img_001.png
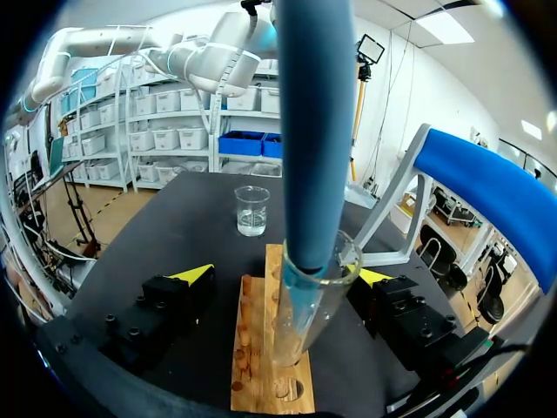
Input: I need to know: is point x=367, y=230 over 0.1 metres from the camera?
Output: Yep.
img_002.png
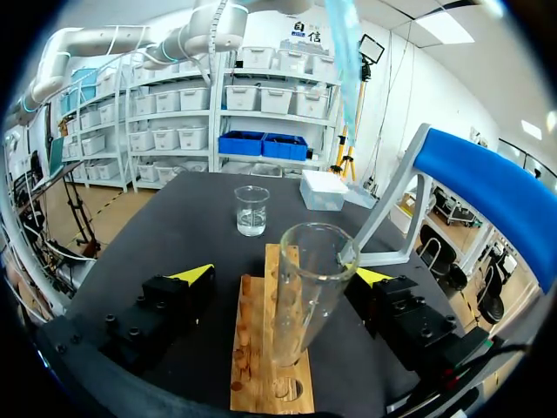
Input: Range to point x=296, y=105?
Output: 1.48 metres.
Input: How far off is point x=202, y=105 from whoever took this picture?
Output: 1.52 metres.
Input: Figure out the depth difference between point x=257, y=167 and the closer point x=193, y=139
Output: 0.41 metres.
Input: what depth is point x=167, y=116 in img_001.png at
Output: 1.45 metres.
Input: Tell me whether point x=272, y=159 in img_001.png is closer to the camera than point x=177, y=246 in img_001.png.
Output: Nope.
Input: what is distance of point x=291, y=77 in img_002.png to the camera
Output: 1.50 metres.
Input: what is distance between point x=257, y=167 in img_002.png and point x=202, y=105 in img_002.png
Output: 0.92 metres.
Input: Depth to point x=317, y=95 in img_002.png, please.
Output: 1.38 metres.
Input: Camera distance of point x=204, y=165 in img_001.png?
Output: 1.90 metres.
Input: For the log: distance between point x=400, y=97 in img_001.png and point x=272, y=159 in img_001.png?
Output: 2.07 metres.
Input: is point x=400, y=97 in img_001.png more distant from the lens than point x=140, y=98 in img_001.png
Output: Yep.
